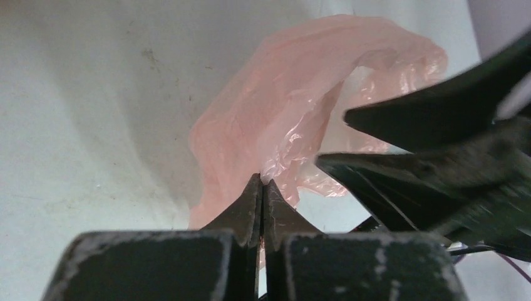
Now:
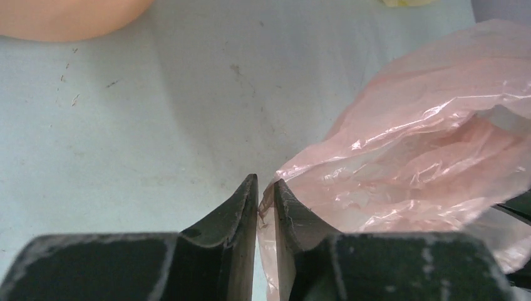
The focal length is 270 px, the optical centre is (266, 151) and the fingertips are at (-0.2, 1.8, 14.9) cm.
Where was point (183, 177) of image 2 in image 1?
[99, 195]
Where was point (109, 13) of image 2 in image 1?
out of view
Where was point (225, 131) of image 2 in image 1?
[145, 132]
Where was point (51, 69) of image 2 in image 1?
out of view
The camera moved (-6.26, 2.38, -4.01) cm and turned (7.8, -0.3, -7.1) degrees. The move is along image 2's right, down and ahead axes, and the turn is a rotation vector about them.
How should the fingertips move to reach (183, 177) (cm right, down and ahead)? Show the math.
In image 1: (99, 195)
Lens distortion: small
With the camera's turn undone = (99, 195) rotated by (-7.8, 0.3, 7.1) degrees = (90, 212)
Parallax in x = 90 − 183 = -93 px
Pixels from centre = 90 − 266 = -176 px
Depth = (focal length × move right − pixels from centre × move ahead) ÷ parallax = (270 × (-6.26) − (-176) × (-4.01)) ÷ (-93) = (-1690.2 − 705.76) ÷ (-93) = -2395.96 ÷ (-93) = 25.8 cm
Right of the camera = (x − centre x) × depth ÷ focal length = (183 − 266) × 25.8 ÷ 270 = -7.9 cm
Down from the camera = (y − centre y) × depth ÷ focal length = (177 − 151) × 25.8 ÷ 270 = 2.5 cm
Offset = (right, down, depth) − fingertips = (-7.9, 2.5, 25.8) − (-0.2, 1.8, 14.9) = (-7.7, 0.7, 10.9) cm
Would the fingertips close on that exact spot? no
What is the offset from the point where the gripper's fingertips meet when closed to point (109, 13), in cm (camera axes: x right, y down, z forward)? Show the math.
In image 1: out of view, so can't triangulate
Depth ≈ 20.5 cm
Right of the camera ≈ -12.1 cm
Down from the camera ≈ -10.6 cm
Offset = (right, down, depth) − fingertips = (-12.1, -10.6, 20.5) − (-0.2, 1.8, 14.9) = (-11.9, -12.4, 5.6) cm
Would the fingertips close on that exact spot? no
